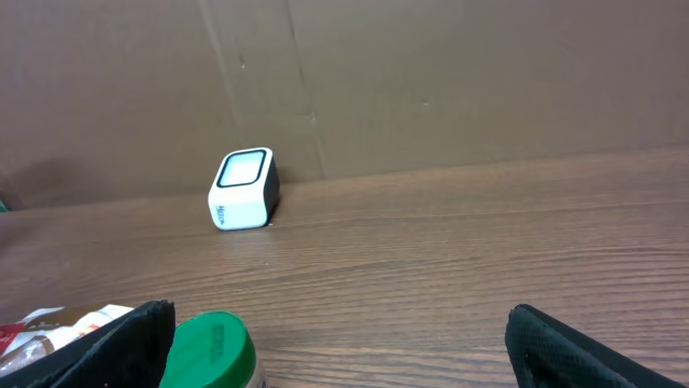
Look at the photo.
Operator: Cropping slivers off the image's upper edge, which object is lost sooner, the jar or the scanner?
Options: the jar | the scanner
Robot: the scanner
Operator: Ranked by vertical place in the image, with rank 1 nearest the top edge, which of the scanner or the jar has the lower-numbered rank?
Options: the scanner | the jar
Robot: the scanner
Operator: If depth keying removed only the more distant of the scanner and the jar, would the jar stay in the picture?
Options: no | yes
Robot: yes
Operator: If the jar and the scanner swapped places, would the jar end up farther from the camera than it is now?
Options: no | yes
Robot: yes
Operator: If air were blown at the jar from the photo's middle outward, which way would the jar be pushed, right or left?
Options: left | right
Robot: left
